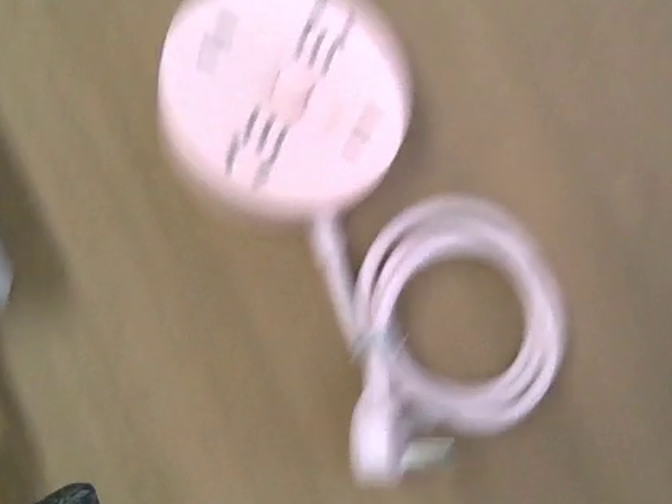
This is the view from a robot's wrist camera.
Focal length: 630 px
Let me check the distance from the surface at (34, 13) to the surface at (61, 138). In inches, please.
2.0

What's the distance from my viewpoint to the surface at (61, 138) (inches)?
10.2

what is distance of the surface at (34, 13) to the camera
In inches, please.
10.5

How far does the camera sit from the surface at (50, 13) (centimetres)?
26.8

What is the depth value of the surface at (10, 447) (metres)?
0.233

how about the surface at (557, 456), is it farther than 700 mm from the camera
No

